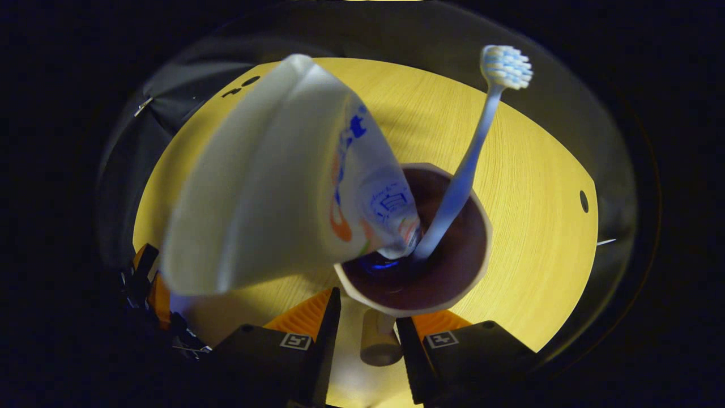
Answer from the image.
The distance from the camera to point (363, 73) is 0.252 metres.
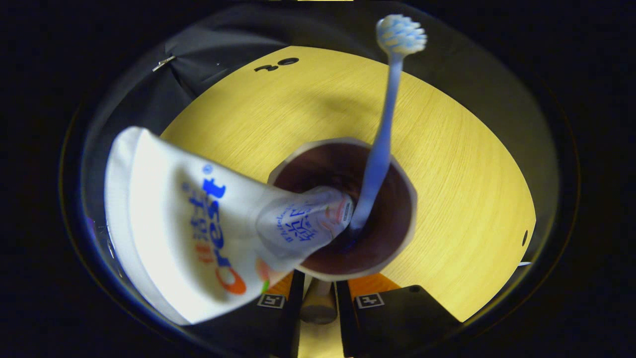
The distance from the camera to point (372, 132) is 0.192 metres.
